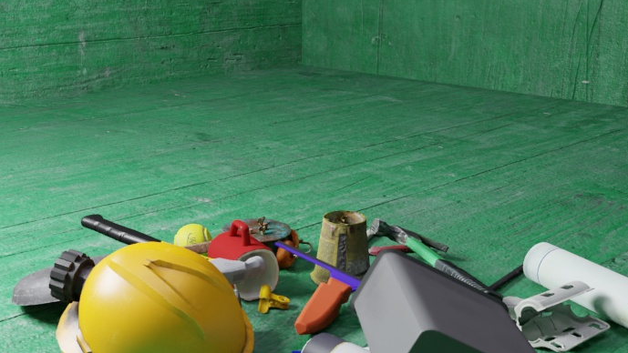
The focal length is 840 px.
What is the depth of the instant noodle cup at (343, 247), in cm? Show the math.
Opposite edges: (327, 212), (327, 281)
True size ≈ 10.9 cm
Size in pixels = 281 - 212 = 69 px
Distance from the camera = focal length * true size / size in pixels = 840 * 10.9 / 69 = 132.7 cm
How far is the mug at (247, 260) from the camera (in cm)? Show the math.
Opposite edges: (225, 231), (269, 291)
True size ≈ 11.6 cm
Size in pixels = sqrt((269 - 225)^2 + (291 - 231)^2) = 74 px
Distance from the camera = focal length * true size / size in pixels = 840 * 11.6 / 74 = 131.7 cm
